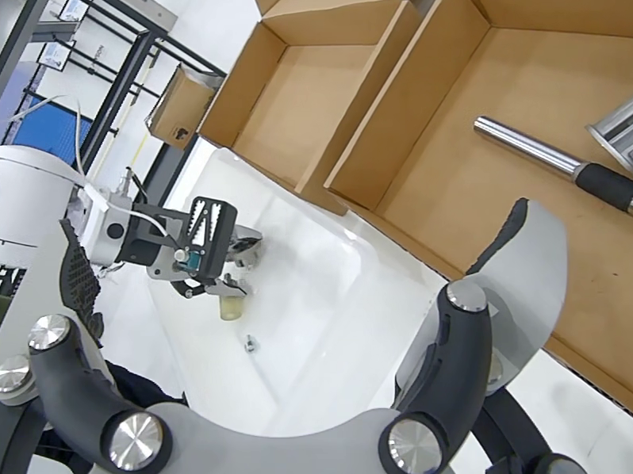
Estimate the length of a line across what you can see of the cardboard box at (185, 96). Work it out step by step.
True size ≈ 28.8 cm
Endpoints: (163, 140), (198, 72)
Apparent size = √((198 − 163)² + (140 − 72)²) = 76 px
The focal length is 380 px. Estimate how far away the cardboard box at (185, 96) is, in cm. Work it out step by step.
Distance = focal length × true size ÷ apparent size = 380 × 28.8 ÷ 76 = 144.0 cm
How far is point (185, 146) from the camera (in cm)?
146.6
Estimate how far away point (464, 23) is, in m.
0.321
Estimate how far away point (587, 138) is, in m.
0.243
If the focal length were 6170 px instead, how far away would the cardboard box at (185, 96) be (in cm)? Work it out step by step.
Distance = focal length × true size ÷ apparent size = 6170 × 28.8 ÷ 76 = 2338.1 cm
